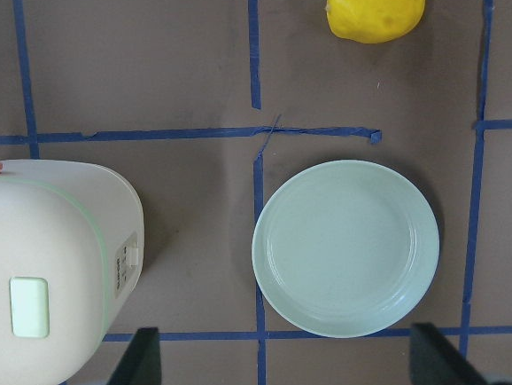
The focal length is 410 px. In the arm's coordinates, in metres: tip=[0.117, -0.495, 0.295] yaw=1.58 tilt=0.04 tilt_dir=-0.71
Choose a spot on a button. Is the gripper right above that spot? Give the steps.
Button: at (28, 291)
Where the gripper would land: (271, 208)
Error right in the picture ≈ -0.169 m
Error up in the picture ≈ -0.026 m
Picture right, in the arm's axes = (cos(yaw), sin(yaw)) = (cos(1.58), sin(1.58)) = (-0.009, 1.000)
Picture up, in the arm's axes = (-sin(yaw), cos(yaw)) = (-1.000, -0.009)
Move = error right × picture right + error up × picture up = -0.169 × (-0.009, 1.000) + (-0.026) × (-1.000, -0.009) = (0.028, -0.169) m
Goal = tip + move = (0.117, -0.495) + (0.028, -0.169) = (0.145, -0.664) m
Distance to move = √(0.028² + (-0.169)²) = 0.171 m
Lined up (within 0.02 m)? 0.171 ≥ 0.02, so no
